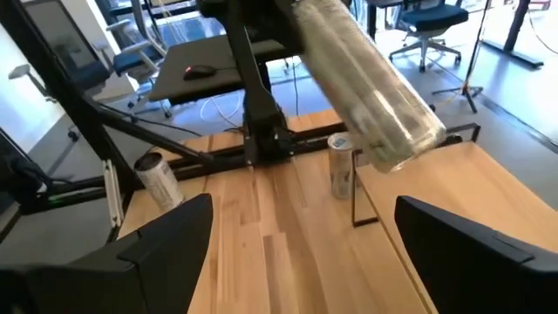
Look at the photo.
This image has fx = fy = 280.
depth check: pixel column 275, row 145 beyond pixel column 299, row 102?
Answer: No
Is pixel column 193, row 91 more distant from the camera than 4.6 ft?
Answer: No
Can you see whether pixel column 14, row 121 or pixel column 542, row 23 is farther from the camera?
Answer: Pixel column 542, row 23
In the actual world, pixel column 414, row 56 is how far from pixel column 111, row 37?
Answer: Approximately 10.5 ft
